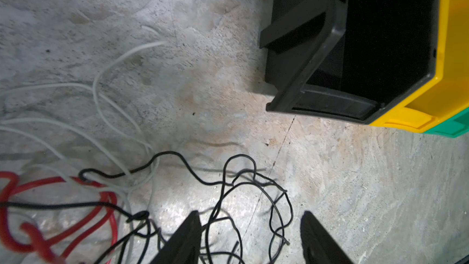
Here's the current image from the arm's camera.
Q1. Is the yellow bin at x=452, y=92 right of the gripper or left of it? Reply in plain English.
A1. Pretty sure it's right.

Q2. Looking at the wrist feed, should the fingers be moved up or down to point at the yellow bin? Reply in plain English.
A2. Move the hand up.

